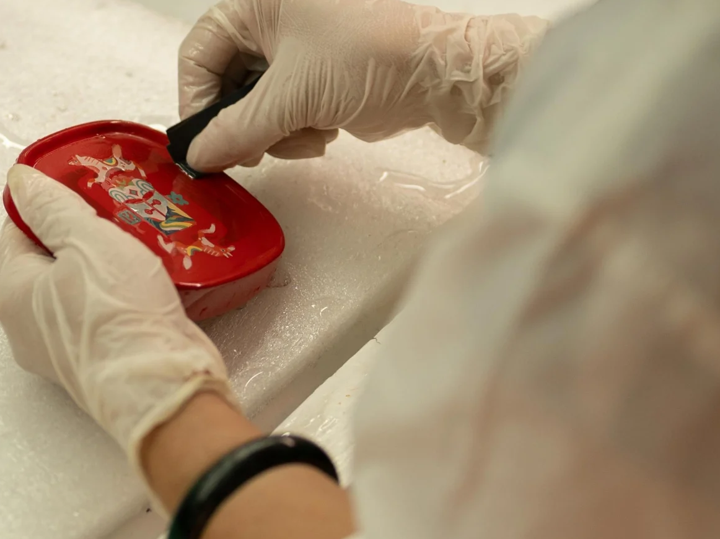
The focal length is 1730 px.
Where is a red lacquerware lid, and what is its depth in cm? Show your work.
Location: (160, 201)
Endpoints: (36, 142), (274, 260)
Apparent size = sqrt((274 - 36)^2 + (260 - 142)^2) = 266 px
Real size ≈ 12.3 cm
Depth = focal length * real size / apparent size = 1730 * 12.3 / 266 = 80.0 cm
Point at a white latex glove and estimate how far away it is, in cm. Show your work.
Location: (343, 68)
Endpoints: (179, 71), (525, 57)
Apparent size = sqrt((525 - 179)^2 + (71 - 57)^2) = 346 px
Real size ≈ 16.3 cm
Depth = focal length * real size / apparent size = 1730 * 16.3 / 346 = 81.5 cm
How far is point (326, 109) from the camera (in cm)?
80.4
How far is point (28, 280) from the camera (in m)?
0.729
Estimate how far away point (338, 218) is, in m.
0.848
